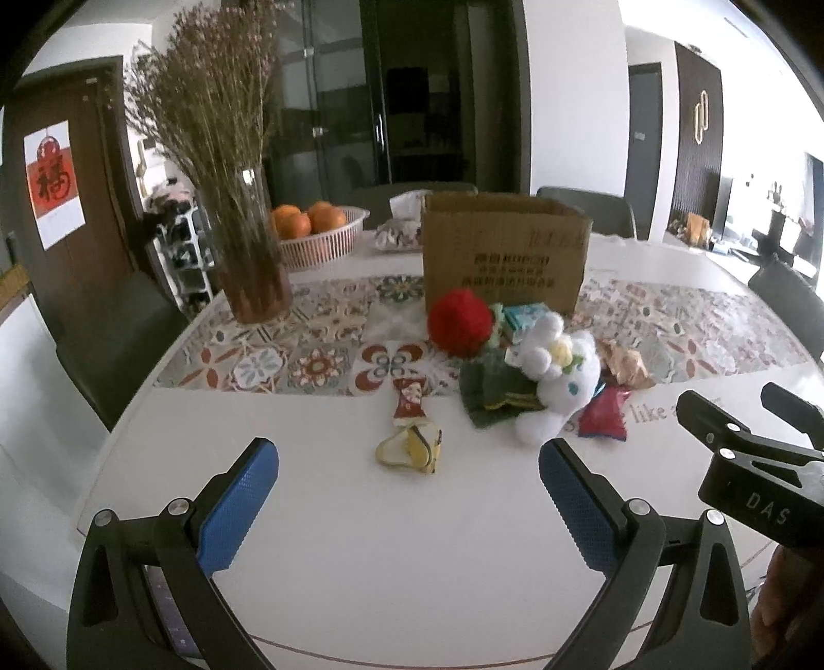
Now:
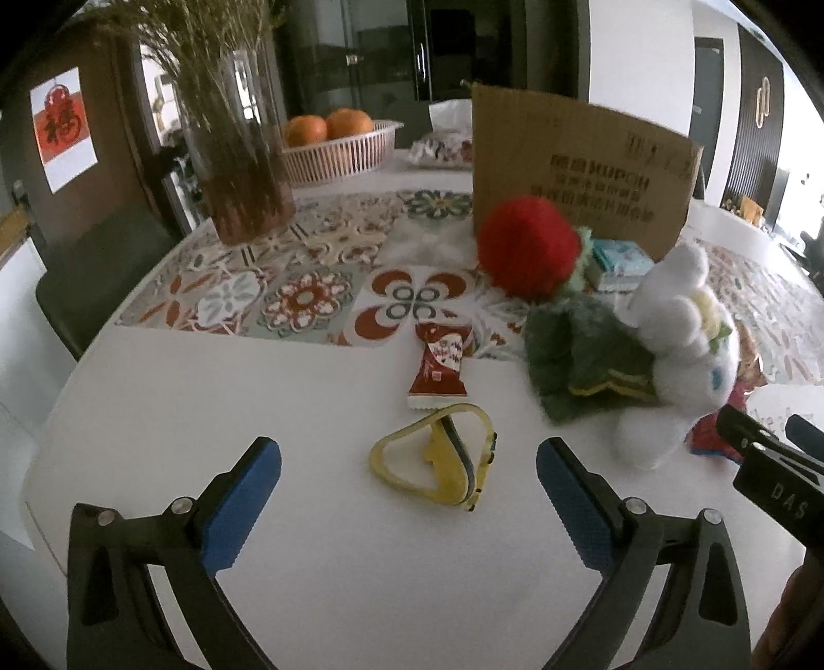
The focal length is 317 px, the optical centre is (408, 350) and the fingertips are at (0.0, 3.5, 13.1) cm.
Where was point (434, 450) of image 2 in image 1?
[409, 444]
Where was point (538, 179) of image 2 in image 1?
[467, 272]
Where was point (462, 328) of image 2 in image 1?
[421, 379]
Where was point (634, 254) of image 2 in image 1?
[540, 313]
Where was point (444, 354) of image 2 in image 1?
[411, 395]
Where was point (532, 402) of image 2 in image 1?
[465, 416]
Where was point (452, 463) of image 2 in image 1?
[420, 448]
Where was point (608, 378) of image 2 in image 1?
[505, 397]
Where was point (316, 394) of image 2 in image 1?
[338, 425]
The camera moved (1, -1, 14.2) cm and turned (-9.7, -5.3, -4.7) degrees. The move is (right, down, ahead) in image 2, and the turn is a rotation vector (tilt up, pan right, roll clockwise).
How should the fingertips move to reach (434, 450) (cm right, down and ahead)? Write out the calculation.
Match in image 1: (409, 444)
Lens distortion: small
Without the rotation = (409, 444) rotated by (9.7, 5.3, 4.7) degrees = (433, 389)
Disparity in y = 389 - 450 = -61 px
Pixels from centre = 389 - 350 = 39 px
Depth = (focal length * move down - pixels from centre * move ahead) / disparity = (317 * (-1) - 39 * 14.2) / (-61) = (-317 - 553.8) / (-61) = -870.8 / (-61) = 14.3 cm
Right of the camera: about 1.2 cm
Down from the camera: about 4.7 cm
Offset = (right, down, depth) - fingertips = (1.2, 4.7, 14.3) - (0.0, 3.5, 13.1) = (1.2, 1.2, 1.2) cm
Between the fingers? maybe
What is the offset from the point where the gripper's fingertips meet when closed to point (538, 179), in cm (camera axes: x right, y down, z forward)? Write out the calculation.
Match in image 1: (467, 272)
Lens distortion: too large to triangulate
Depth by eye: about 23.6 cm
Right of the camera: about 11.7 cm
Down from the camera: about -15.3 cm
Offset = (right, down, depth) - fingertips = (11.7, -15.3, 23.6) - (0.0, 3.5, 13.1) = (11.7, -18.8, 10.5) cm
Between the fingers? no
